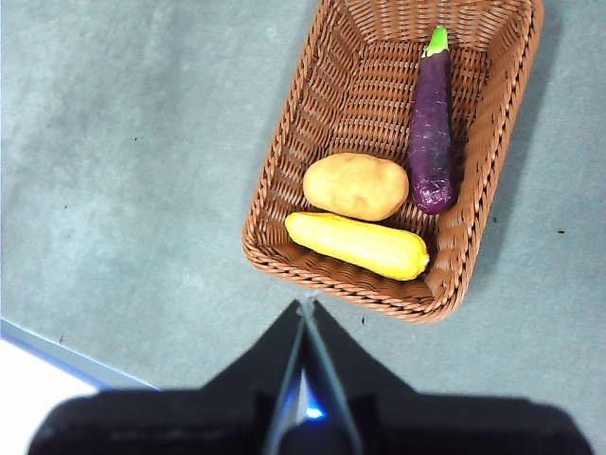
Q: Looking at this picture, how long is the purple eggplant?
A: 155 mm.
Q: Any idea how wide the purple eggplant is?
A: 30 mm.
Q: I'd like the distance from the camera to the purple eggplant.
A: 357 mm.
